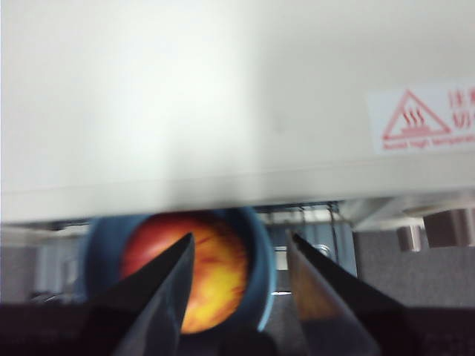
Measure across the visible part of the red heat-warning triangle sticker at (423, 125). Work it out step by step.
True size ≈ 2.2 cm
Edges: (421, 85), (425, 150)
Size in the image = √((425 - 421)² + (150 - 85)²) = 65 px
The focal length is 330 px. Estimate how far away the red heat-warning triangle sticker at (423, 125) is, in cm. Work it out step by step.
Distance from the camera = focal length × true size / size in the image = 330 × 2.2 / 65 = 11.2 cm
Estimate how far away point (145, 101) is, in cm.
13.3
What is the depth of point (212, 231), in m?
0.189
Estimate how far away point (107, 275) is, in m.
0.212
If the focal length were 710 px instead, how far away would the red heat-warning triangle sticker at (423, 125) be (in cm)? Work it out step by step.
Distance from the camera = focal length × true size / size in the image = 710 × 2.2 / 65 = 24.0 cm
